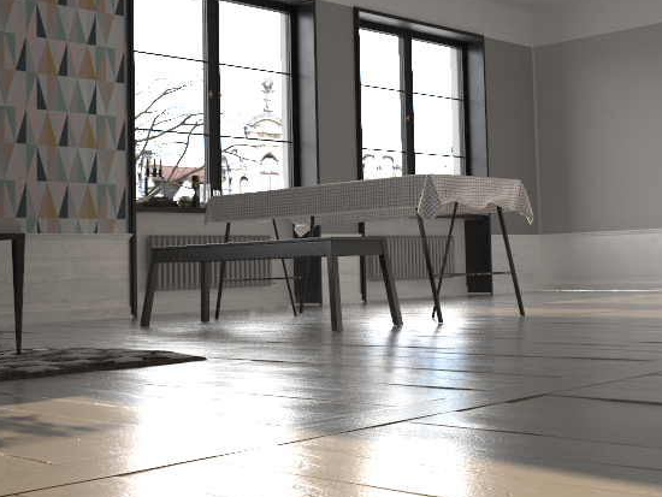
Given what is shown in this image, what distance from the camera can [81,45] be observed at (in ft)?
24.9

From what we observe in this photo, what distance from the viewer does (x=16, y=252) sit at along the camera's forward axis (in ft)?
13.3

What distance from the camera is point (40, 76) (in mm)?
7383

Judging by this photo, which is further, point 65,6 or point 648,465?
point 65,6

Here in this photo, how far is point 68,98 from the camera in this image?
7518 millimetres

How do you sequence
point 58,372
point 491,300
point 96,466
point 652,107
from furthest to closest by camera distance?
1. point 652,107
2. point 491,300
3. point 58,372
4. point 96,466

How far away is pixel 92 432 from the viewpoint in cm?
213

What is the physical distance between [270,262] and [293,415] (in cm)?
670

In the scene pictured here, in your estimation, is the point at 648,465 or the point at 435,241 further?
the point at 435,241

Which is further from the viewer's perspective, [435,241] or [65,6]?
[435,241]

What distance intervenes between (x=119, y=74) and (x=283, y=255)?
9.61 feet

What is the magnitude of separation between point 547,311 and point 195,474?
5089 mm

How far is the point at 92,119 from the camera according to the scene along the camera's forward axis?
764cm

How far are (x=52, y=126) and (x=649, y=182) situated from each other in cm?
576

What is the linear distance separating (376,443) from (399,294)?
8279 mm

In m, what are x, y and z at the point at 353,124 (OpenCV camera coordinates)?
(0.20, -1.09, 9.38)

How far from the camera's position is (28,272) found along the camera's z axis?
729 cm

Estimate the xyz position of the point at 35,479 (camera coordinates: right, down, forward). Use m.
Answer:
(-0.43, 0.34, 1.65)

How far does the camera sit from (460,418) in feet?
6.86

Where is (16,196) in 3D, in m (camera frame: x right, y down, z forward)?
(-2.06, -0.35, 7.25)

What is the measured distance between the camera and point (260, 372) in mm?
3215

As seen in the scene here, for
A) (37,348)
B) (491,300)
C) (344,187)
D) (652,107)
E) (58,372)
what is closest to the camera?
(58,372)

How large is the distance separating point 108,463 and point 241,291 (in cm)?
711
